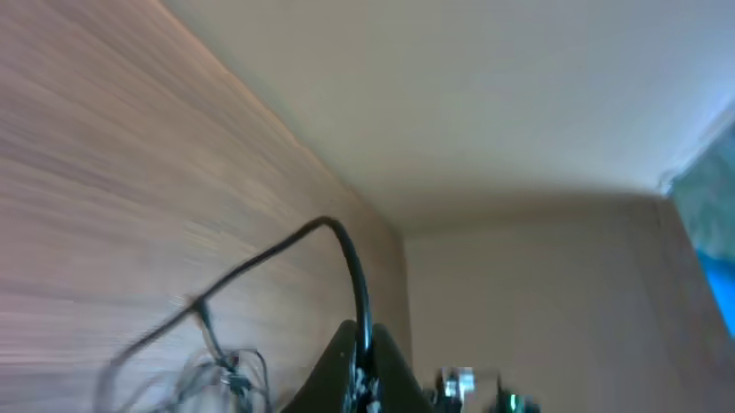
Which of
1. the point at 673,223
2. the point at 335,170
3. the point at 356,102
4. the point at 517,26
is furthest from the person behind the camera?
the point at 673,223

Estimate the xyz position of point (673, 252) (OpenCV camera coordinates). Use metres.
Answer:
(0.798, 0.119, 0.964)

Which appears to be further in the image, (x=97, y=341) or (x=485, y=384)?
(x=485, y=384)

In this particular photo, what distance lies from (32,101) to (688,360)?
1259 millimetres

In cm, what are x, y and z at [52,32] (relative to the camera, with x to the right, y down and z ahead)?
(-25.9, -14.3, 30.2)

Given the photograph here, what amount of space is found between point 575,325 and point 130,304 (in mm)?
1042

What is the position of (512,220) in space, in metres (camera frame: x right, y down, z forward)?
(0.425, 0.039, 1.094)

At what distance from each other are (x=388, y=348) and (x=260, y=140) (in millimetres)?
522

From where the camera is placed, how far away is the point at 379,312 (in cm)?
90.2

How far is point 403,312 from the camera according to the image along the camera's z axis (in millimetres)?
1086

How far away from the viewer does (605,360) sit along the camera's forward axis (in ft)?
3.077

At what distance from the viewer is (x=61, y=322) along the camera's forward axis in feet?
0.904

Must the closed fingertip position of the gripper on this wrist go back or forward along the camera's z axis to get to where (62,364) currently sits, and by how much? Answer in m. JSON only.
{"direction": "forward", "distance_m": 0.177}

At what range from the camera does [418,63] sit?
1.762 ft

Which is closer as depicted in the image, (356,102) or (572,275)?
(356,102)

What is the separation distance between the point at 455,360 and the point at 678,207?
0.745 meters

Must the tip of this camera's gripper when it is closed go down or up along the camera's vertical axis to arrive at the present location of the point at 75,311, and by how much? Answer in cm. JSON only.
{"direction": "down", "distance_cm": 4.7}

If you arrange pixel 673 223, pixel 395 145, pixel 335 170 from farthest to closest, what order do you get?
pixel 673 223, pixel 335 170, pixel 395 145

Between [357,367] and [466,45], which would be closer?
[357,367]

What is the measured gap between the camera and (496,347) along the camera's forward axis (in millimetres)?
1050

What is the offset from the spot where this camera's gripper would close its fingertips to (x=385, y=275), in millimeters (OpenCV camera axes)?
(46, 146, 888)

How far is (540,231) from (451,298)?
33.5 centimetres

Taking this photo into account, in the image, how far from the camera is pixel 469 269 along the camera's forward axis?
116.2 cm

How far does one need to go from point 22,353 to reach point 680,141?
101.2 centimetres

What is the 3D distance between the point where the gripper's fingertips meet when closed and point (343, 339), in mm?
18

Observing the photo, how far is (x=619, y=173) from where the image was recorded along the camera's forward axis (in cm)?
84.8

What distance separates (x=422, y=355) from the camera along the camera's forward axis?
1128 mm
